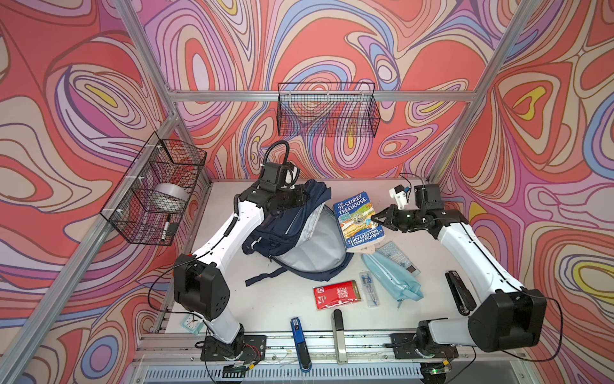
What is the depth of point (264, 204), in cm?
57.7
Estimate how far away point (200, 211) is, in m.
1.16
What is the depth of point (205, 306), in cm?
44.5
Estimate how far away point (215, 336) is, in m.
0.61
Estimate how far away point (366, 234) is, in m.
0.78
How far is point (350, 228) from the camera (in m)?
0.82
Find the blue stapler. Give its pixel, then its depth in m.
(296, 328), 0.748 m
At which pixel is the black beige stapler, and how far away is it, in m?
(339, 328), 0.740 m
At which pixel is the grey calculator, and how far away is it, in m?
(390, 248), 0.966 m
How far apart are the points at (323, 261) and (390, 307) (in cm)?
28.5
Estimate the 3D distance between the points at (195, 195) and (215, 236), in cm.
76.6
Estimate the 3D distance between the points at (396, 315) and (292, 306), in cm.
36.8
